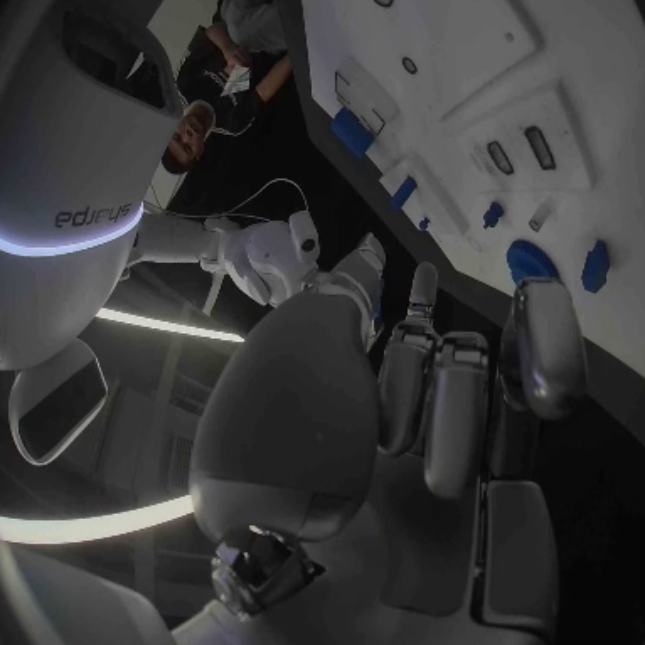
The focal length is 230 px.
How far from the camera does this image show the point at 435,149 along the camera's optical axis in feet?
0.58

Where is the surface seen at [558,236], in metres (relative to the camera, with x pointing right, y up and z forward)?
(0.171, 0.051, 0.103)

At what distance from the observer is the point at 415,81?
12.1 cm

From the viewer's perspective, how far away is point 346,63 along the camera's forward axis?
0.16 metres

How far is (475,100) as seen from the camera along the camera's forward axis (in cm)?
9.4

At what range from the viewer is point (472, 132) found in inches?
4.46

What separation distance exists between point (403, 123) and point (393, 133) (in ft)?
0.12

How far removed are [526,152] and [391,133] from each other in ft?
0.58

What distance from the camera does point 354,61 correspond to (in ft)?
0.53

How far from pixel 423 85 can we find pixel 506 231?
13.6 centimetres

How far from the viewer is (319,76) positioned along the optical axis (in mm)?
239

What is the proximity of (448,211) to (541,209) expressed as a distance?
0.13 metres

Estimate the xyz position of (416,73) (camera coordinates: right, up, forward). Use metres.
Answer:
(0.060, 0.141, 0.113)

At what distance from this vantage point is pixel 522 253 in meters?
0.15

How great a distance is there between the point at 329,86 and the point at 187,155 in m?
1.05

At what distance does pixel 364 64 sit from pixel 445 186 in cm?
13.4

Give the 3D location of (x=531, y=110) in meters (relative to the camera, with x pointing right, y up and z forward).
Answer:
(0.100, 0.086, 0.061)

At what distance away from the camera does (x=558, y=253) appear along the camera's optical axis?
0.11m
